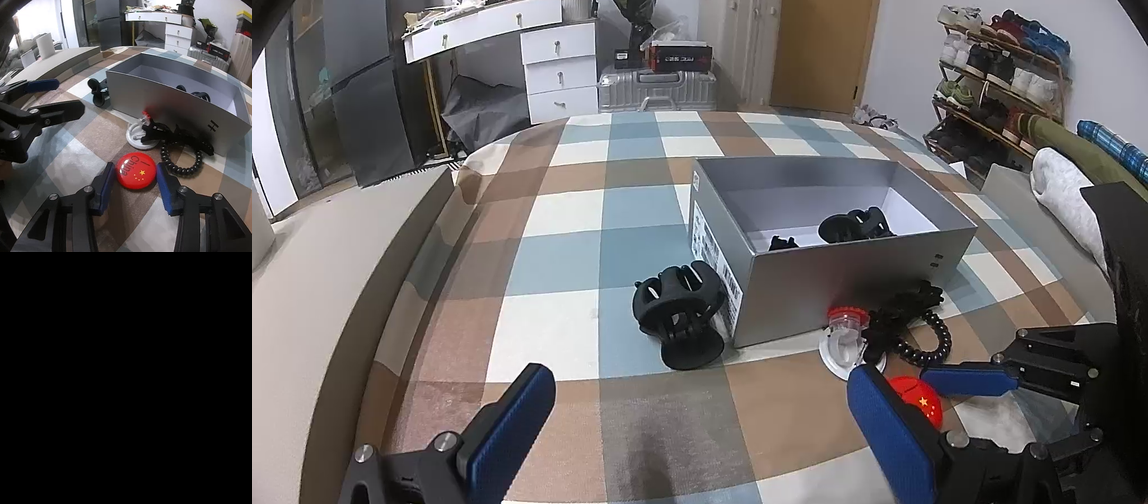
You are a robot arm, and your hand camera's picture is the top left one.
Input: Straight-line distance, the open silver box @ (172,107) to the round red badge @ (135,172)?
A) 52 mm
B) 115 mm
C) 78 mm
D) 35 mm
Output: C)
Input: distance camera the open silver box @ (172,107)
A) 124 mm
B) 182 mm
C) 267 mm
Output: A)
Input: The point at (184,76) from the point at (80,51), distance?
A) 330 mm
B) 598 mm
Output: A)
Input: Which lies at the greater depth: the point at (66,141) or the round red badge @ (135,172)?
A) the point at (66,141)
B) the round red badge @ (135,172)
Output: A)
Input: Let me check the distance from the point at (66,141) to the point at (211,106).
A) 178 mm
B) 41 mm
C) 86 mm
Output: A)
